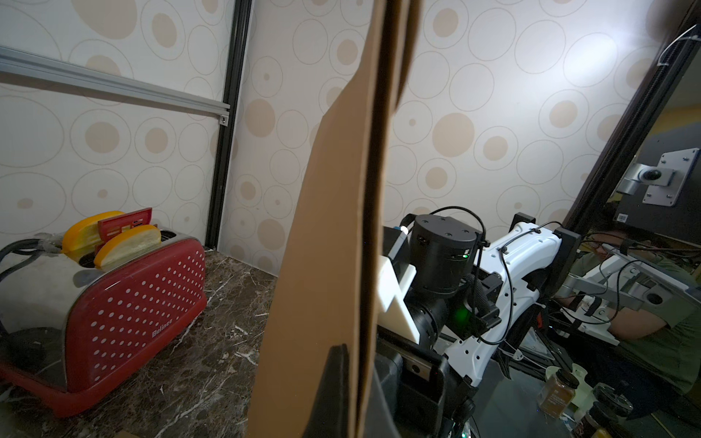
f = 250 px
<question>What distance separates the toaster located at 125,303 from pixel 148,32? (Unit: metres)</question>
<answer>Best guess: 0.509 m.</answer>
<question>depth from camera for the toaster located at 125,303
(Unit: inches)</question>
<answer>The camera is 14.6 in from the toaster located at 125,303.</answer>
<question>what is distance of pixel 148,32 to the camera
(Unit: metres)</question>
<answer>That's 0.508 m.</answer>
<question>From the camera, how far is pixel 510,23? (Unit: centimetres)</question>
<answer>Close to 58.0 cm.</answer>
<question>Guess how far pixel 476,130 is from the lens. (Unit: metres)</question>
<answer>I'd say 0.644 m.</answer>
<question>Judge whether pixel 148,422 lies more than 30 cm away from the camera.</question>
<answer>yes</answer>
